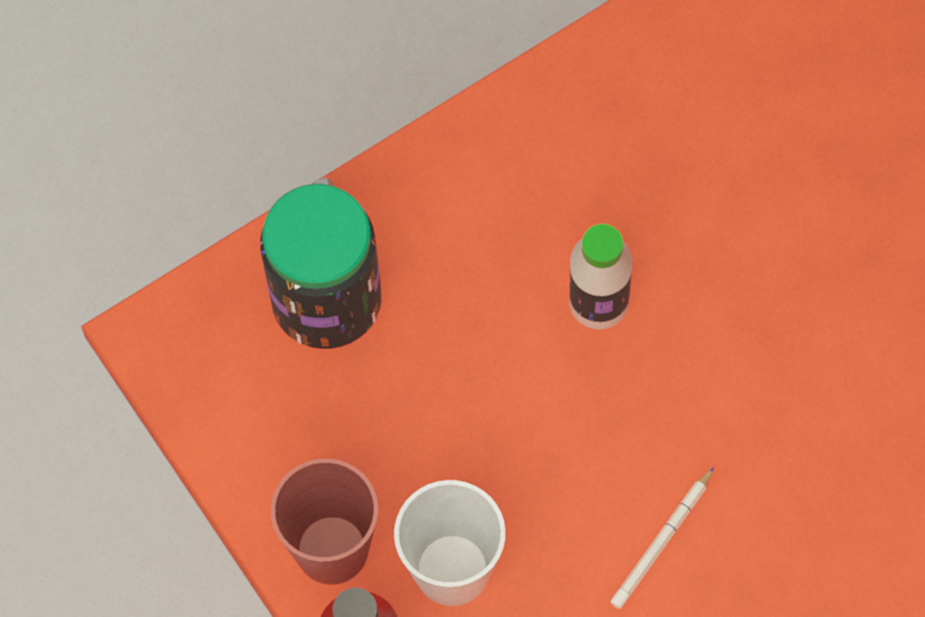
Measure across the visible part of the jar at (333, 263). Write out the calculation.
Physical size ≈ 8.2 cm
Edges: (266, 277), (377, 255)
Size in pixels = sqrt((377 - 266)^2 + (277 - 255)^2) = 113 px
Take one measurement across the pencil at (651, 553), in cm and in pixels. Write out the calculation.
Physical size ≈ 13.1 cm
Edges: (614, 606), (713, 467)
Size in pixels = sqrt((713 - 614)^2 + (606 - 467)^2) = 171 px
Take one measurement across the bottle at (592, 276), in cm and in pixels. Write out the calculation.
Physical size ≈ 4.5 cm
Edges: (569, 276), (630, 276)
Size in pixels = 630 - 569 = 61 px
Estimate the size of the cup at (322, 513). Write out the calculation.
Physical size ≈ 9.1 cm
Edges: (307, 575), (336, 459)
Size in pixels = sqrt((336 - 307)^2 + (575 - 459)^2) = 120 px
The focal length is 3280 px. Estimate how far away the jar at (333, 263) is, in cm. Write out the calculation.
Distance from the camera = focal length * physical size / size in pixels = 3280 * 8.2 / 113 = 238.0 cm
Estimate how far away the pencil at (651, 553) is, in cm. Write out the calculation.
Distance from the camera = focal length * physical size / size in pixels = 3280 * 13.1 / 171 = 251.3 cm
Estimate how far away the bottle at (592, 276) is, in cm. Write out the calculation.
Distance from the camera = focal length * physical size / size in pixels = 3280 * 4.5 / 61 = 242.0 cm
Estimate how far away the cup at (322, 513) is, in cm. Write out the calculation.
Distance from the camera = focal length * physical size / size in pixels = 3280 * 9.1 / 120 = 248.7 cm
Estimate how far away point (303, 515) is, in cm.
241.5
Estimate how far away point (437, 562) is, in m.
2.426
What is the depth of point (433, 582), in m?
2.329
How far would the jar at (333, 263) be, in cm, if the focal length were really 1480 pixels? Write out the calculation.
Distance from the camera = focal length * physical size / size in pixels = 1480 * 8.2 / 113 = 107.4 cm
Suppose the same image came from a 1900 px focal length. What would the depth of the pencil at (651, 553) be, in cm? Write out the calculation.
Distance from the camera = focal length * physical size / size in pixels = 1900 * 13.1 / 171 = 145.6 cm
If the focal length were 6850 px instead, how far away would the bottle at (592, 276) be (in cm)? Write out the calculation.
Distance from the camera = focal length * physical size / size in pixels = 6850 * 4.5 / 61 = 505.3 cm
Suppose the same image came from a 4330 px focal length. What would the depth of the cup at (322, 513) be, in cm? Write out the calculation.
Distance from the camera = focal length * physical size / size in pixels = 4330 * 9.1 / 120 = 328.4 cm
